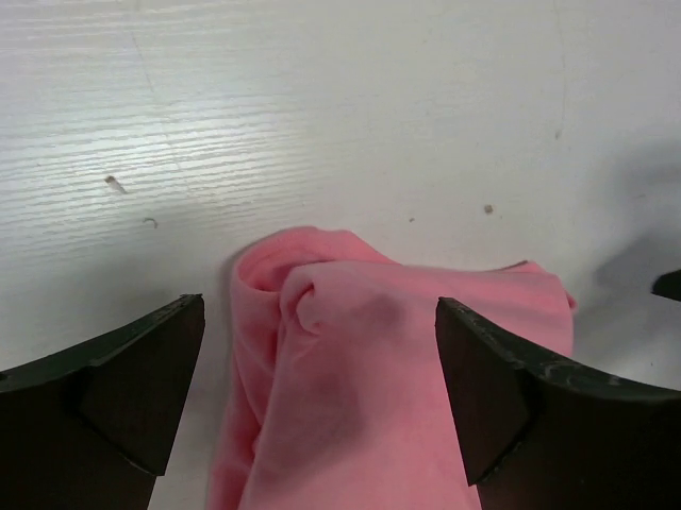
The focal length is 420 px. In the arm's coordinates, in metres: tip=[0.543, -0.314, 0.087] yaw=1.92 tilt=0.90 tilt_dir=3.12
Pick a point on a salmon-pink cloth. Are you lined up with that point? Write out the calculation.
Salmon-pink cloth: pixel (338, 424)
Going straight down, the gripper lands at: (296, 296)
Gap right in the picture ≈ 0.020 m
Gap up in the picture ≈ -0.058 m
Picture right, in the arm's axes = (cos(yaw), sin(yaw)) = (cos(1.92), sin(1.92)) = (-0.342, 0.940)
Picture up, in the arm's axes = (-sin(yaw), cos(yaw)) = (-0.940, -0.342)
Move = gap right × picture right + gap up × picture up = 0.020 × (-0.342, 0.940) + (-0.058) × (-0.940, -0.342) = (0.048, 0.039) m
New position = tip + move = (0.543, -0.314) + (0.048, 0.039) = (0.591, -0.275) m
Distance to move = √(0.048² + 0.039²) = 0.062 m
Lined up (within 0.02 m)? 0.062 ≥ 0.02, so no
